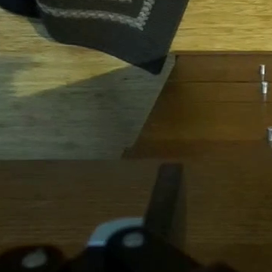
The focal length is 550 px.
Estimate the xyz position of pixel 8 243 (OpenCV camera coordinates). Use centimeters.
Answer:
(-4.4, 3.8, 20.7)

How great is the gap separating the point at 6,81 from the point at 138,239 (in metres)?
1.22

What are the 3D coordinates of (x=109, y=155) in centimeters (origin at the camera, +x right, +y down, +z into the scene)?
(-5.9, 4.6, 132.2)

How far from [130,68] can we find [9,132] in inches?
12.85

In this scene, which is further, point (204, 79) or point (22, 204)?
point (204, 79)

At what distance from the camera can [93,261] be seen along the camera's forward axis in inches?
4.73

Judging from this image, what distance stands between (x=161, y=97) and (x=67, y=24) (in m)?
0.37

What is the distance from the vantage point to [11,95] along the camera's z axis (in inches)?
51.47

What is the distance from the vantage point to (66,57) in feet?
4.11

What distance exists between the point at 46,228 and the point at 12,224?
0.01 metres

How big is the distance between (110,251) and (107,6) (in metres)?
1.07

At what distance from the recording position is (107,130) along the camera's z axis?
1301 millimetres

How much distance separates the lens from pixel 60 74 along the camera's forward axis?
1.27 m

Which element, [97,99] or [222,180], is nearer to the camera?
[222,180]

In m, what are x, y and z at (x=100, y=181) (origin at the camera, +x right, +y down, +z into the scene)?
(-0.014, 0.020, 0.247)

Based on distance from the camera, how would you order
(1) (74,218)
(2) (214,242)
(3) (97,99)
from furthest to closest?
1. (3) (97,99)
2. (1) (74,218)
3. (2) (214,242)

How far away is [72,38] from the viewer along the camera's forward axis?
119.0cm

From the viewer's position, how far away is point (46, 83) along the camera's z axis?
1.28 m

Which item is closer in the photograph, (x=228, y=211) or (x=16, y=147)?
(x=228, y=211)

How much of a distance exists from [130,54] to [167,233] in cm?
110.9

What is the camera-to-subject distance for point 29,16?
120.5 centimetres

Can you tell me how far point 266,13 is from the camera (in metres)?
1.15

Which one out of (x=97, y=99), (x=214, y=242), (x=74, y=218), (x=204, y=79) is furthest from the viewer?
(x=97, y=99)
